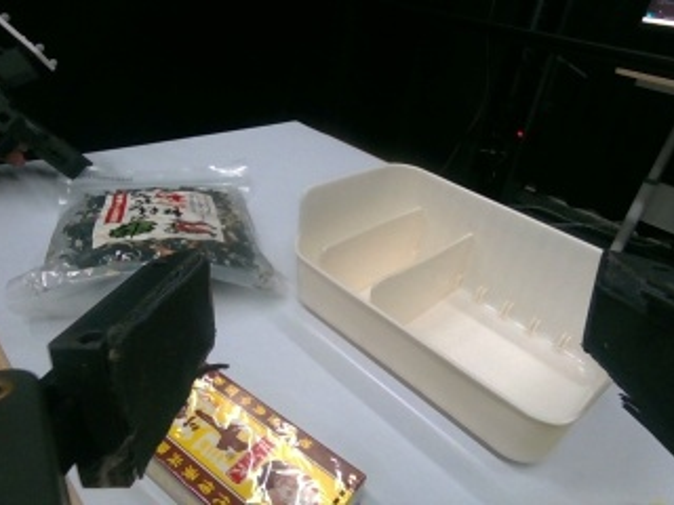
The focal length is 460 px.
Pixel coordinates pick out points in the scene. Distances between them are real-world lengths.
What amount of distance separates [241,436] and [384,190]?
246 mm

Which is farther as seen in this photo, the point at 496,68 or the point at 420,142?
the point at 420,142

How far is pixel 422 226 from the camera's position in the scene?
1.365ft

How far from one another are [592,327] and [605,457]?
0.845ft

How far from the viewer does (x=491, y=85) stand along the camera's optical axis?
148.7cm

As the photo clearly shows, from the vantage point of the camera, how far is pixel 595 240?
1.877 m

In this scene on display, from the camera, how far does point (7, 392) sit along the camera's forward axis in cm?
5.9

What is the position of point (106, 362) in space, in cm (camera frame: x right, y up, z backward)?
(-3.1, -1.5, -6.2)

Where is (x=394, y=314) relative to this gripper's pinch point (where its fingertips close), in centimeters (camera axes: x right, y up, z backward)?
(3.1, -4.0, -23.2)

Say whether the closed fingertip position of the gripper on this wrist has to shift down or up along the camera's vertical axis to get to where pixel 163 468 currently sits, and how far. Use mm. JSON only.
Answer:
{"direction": "down", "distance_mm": 98}

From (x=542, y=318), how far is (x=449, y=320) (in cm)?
7.3

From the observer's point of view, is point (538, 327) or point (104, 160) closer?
point (538, 327)

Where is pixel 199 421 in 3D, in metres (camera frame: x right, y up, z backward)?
(-0.073, -0.090, -0.246)

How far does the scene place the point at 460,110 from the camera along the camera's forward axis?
1571mm

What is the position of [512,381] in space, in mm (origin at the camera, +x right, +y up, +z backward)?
(128, -94, -327)

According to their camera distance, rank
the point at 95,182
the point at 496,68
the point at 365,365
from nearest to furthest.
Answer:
1. the point at 365,365
2. the point at 95,182
3. the point at 496,68

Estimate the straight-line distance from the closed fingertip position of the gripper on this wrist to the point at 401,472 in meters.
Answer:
0.191

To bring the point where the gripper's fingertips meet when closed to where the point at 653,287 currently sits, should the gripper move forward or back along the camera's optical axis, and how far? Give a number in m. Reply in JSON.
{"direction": "back", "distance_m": 0.039}

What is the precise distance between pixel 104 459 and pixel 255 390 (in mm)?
239

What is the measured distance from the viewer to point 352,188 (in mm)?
381

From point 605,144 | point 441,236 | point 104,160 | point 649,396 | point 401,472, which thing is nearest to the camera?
point 649,396

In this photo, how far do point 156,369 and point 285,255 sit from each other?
0.361 m

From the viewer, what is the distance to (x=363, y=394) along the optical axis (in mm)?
304

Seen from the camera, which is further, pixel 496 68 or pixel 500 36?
pixel 496 68

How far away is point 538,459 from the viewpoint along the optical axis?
26.5 centimetres

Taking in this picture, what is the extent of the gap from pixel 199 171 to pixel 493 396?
1.408 feet

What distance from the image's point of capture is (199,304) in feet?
0.283
